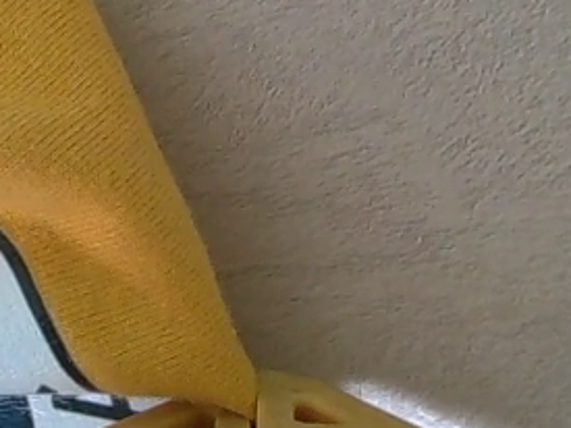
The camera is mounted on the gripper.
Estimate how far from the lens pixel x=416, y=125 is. 91 millimetres
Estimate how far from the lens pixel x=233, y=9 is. 94 millimetres
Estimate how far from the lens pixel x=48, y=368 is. 83 millimetres
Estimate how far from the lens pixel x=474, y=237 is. 93 millimetres
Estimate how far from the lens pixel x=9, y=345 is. 82 millimetres
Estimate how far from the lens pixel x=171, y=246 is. 81 millimetres
